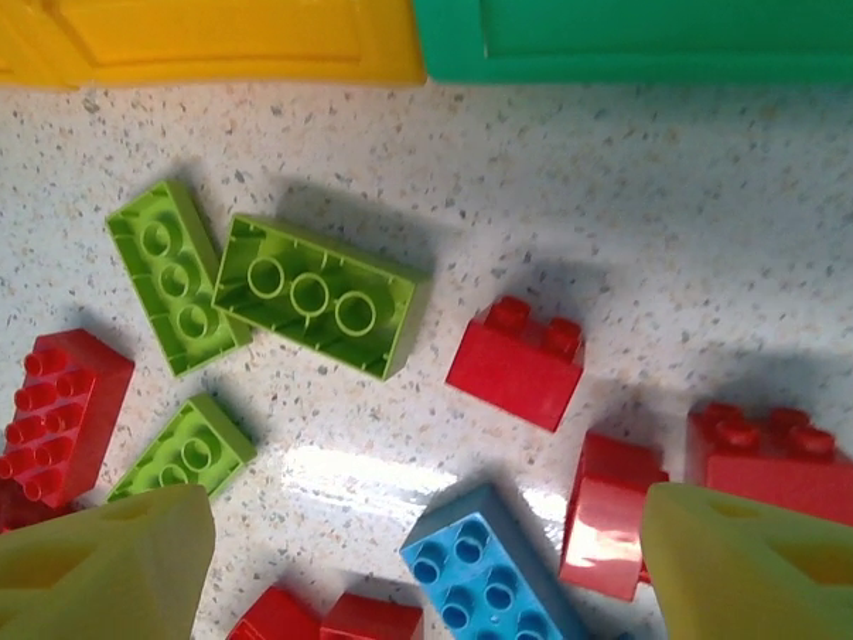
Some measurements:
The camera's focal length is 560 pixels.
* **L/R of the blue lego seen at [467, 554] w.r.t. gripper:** right
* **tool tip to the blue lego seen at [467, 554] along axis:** 48 mm
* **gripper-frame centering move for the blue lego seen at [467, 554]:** right: 13 mm / down: 68 mm
